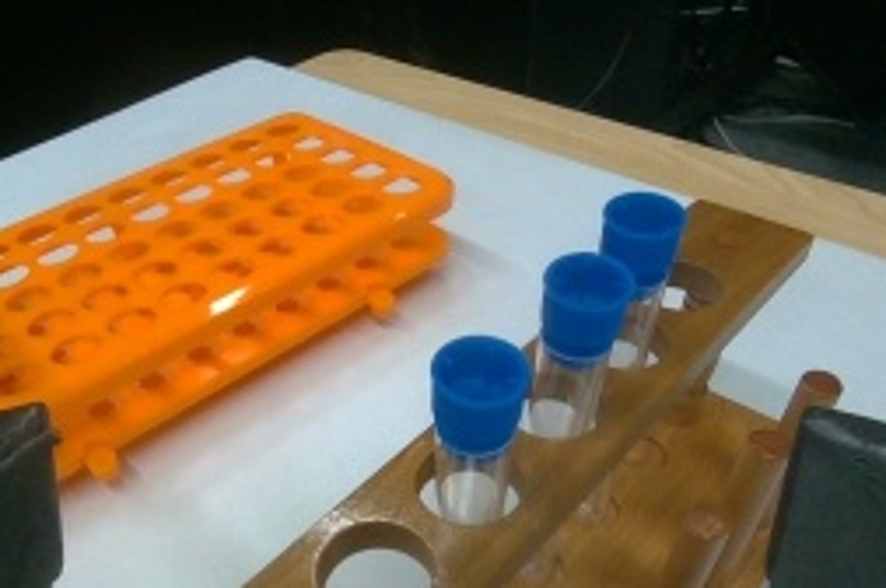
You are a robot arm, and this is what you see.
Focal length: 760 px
Who's farther from the camera here, the blue-capped tube at x=481, y=372 or the orange rack? Use a full sentence.
Of the blue-capped tube at x=481, y=372 and the orange rack, the one farther from the camera is the orange rack.
Measure the width of the blue-capped tube at x=481, y=372 from the image. Use mm. Use a full sentence.
Width-wise, the blue-capped tube at x=481, y=372 comes in at 13 mm.
